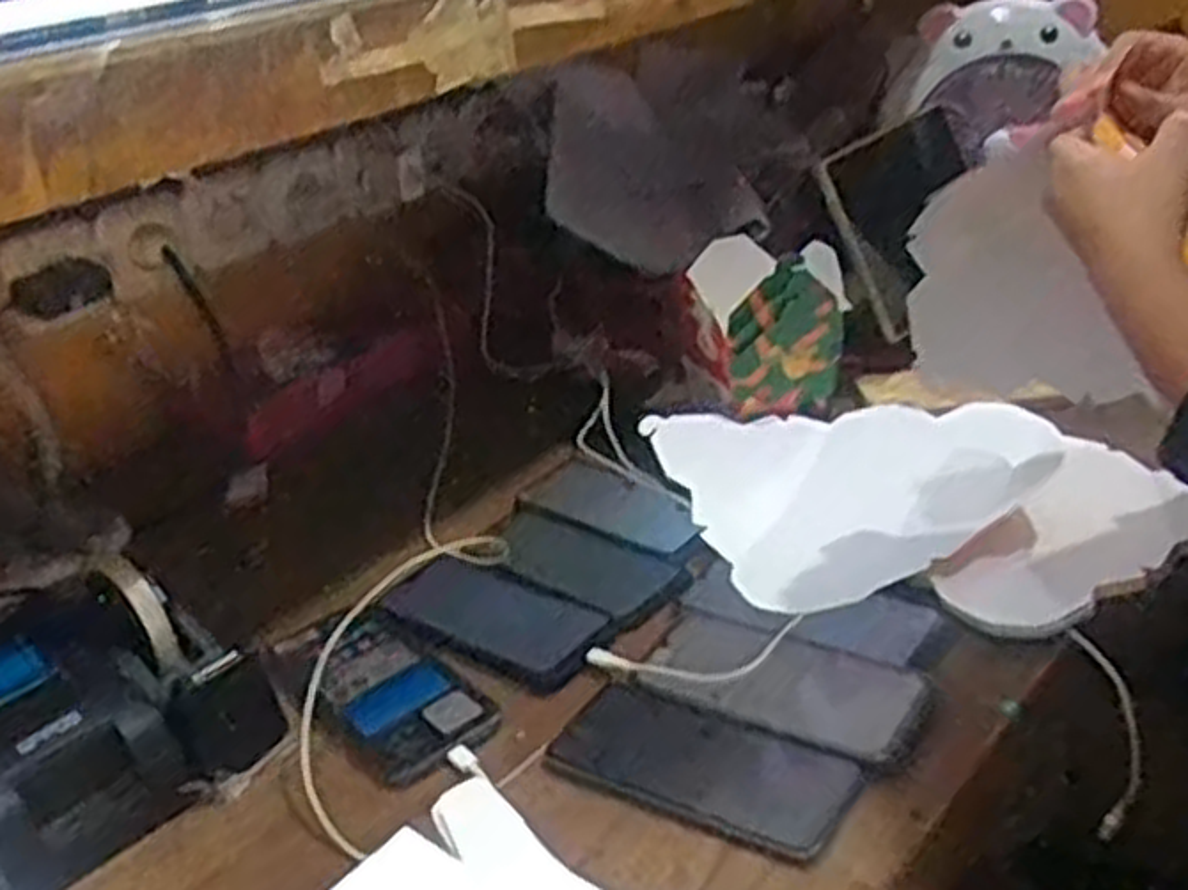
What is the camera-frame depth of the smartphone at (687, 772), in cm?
69.9
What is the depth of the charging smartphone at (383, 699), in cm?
77.4
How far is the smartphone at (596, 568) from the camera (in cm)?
85.8
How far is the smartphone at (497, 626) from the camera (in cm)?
82.5
